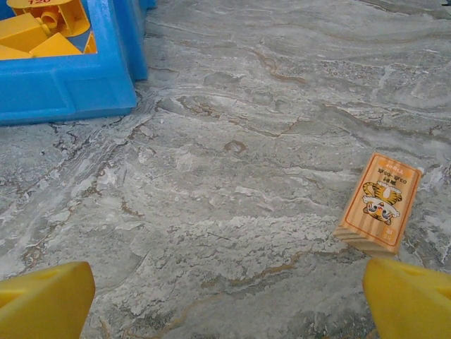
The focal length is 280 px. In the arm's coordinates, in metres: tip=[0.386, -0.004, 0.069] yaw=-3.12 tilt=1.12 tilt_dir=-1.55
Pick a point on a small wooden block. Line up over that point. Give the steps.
Small wooden block: pixel (380, 205)
Going straight down, the gripper lands at: (230, 308)
Gap right in the image ≈ 0.083 m
Gap up in the image ≈ 0.046 m
Image right, in the arm's axes = (cos(yaw), sin(yaw)) = (cos(-3.12), sin(-3.12)) = (-1.000, -0.022)
Image up, in the arm's axes = (-sin(yaw), cos(yaw)) = (0.022, -1.000)
Move = gap right × image right + gap up × image up = 0.083 × (-1.000, -0.022) + 0.046 × (0.022, -1.000) = (-0.082, -0.048) m
Goal = tip + move = (0.386, -0.004) + (-0.082, -0.048) = (0.304, -0.052) m
Length of the move = √((-0.082)² + (-0.048)²) = 0.095 m
Lined up to begin with (within 0.02 m)? 0.095 ≥ 0.02, so no
